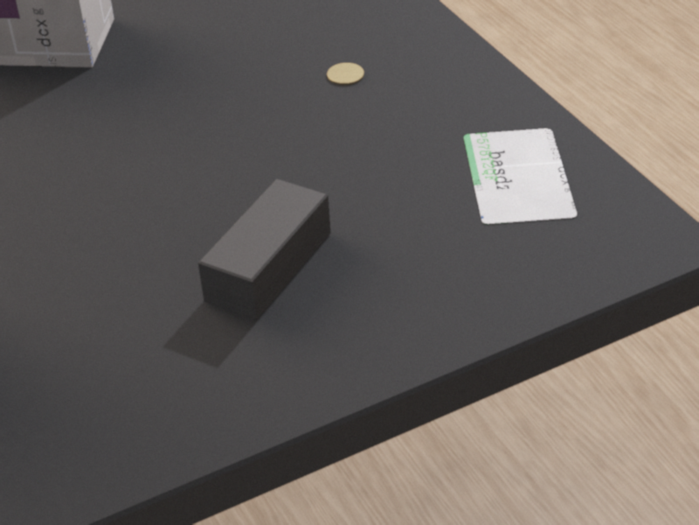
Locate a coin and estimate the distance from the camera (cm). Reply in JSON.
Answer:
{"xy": [345, 73], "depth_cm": 88.4}

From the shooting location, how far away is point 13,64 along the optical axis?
35.87 inches

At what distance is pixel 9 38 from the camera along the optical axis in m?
0.90

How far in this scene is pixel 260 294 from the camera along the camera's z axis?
0.71m

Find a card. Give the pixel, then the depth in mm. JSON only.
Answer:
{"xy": [518, 177], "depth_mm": 797}

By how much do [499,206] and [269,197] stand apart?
0.13m

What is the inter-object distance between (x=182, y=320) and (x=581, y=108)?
5.082 feet

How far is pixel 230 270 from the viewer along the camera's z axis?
70.1 cm

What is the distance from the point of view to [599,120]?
214.3 cm

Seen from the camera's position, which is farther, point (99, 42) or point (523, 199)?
point (99, 42)

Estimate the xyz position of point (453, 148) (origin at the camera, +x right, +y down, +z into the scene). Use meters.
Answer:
(0.063, -0.069, 0.822)

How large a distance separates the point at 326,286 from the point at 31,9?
301mm

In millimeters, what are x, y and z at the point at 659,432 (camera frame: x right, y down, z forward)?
(377, 207, 1651)

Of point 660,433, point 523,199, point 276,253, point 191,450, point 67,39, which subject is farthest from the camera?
point 660,433

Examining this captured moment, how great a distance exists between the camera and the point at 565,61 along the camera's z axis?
2273 mm

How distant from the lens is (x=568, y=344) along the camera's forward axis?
2.335 feet

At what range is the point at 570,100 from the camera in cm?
218.8

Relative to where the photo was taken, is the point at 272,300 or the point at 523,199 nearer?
the point at 272,300

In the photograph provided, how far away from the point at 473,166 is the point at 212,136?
16.3cm
